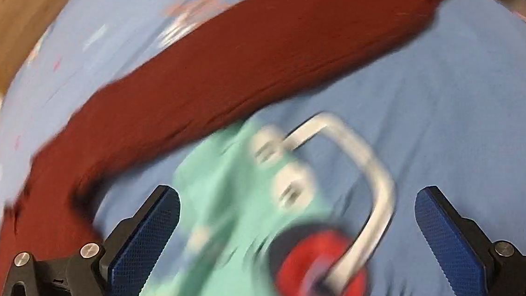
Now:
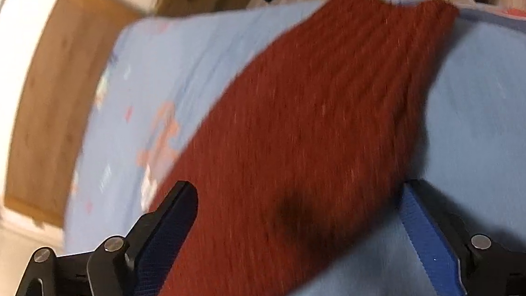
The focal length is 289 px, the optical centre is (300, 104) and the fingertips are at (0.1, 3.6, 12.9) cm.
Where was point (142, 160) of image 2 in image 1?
[171, 11]
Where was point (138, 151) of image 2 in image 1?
[165, 5]
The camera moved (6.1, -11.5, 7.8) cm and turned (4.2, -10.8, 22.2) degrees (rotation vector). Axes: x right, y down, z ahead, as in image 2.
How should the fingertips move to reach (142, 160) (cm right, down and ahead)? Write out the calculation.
Match in image 1: (171, 11)
Lens distortion: too large to triangulate
Depth by eye ≈ 28.5 cm
Right of the camera ≈ -17.8 cm
Down from the camera ≈ 6.2 cm
Offset = (right, down, depth) - fingertips = (-17.8, 6.2, 28.5) - (0.1, 3.6, 12.9) = (-17.9, 2.6, 15.6) cm
Between the fingers? no
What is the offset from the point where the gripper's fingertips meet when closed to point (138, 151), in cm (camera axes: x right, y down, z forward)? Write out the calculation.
Match in image 1: (165, 5)
Lens distortion: too large to triangulate
Depth by eye ≈ 30.7 cm
Right of the camera ≈ -19.7 cm
Down from the camera ≈ 5.6 cm
Offset = (right, down, depth) - fingertips = (-19.7, 5.6, 30.7) - (0.1, 3.6, 12.9) = (-19.8, 2.0, 17.8) cm
Between the fingers? no
